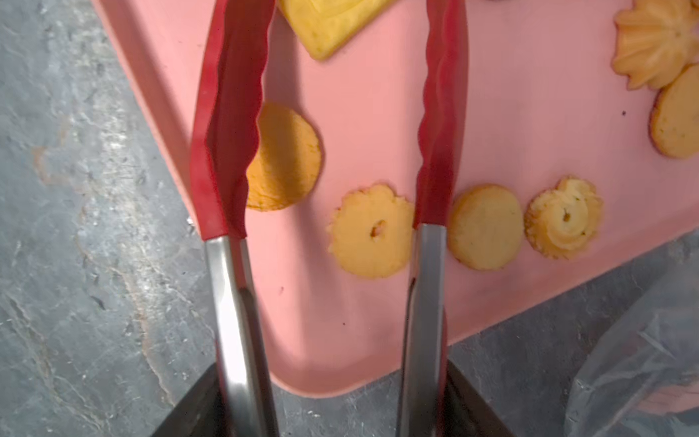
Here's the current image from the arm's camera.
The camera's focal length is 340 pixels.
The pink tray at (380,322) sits 0.172 meters from the camera.
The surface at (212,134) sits 0.081 meters from the camera.
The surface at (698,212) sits 0.194 meters from the camera.
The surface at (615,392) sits 0.184 meters from the camera.
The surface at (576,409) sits 0.205 meters from the camera.
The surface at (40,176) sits 0.122 meters from the camera.
